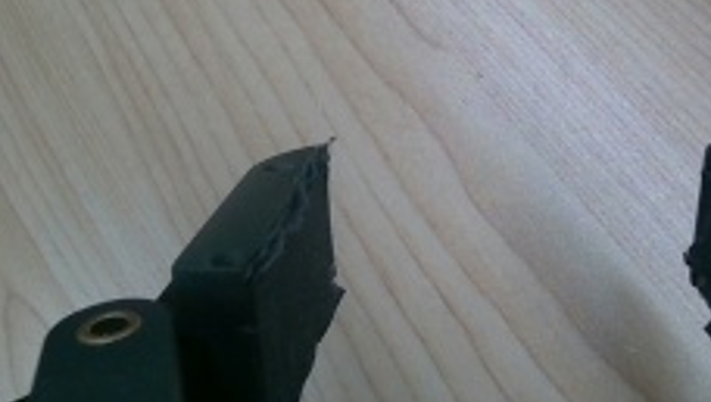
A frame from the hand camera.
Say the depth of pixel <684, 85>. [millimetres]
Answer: ~149mm.
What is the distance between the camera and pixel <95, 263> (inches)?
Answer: ~7.4in.
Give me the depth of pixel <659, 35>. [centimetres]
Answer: ~15.5cm.
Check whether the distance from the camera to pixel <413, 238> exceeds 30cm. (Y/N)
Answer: N.
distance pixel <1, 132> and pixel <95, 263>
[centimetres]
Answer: ~5.5cm.
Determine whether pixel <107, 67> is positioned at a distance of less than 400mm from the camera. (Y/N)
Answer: Y.
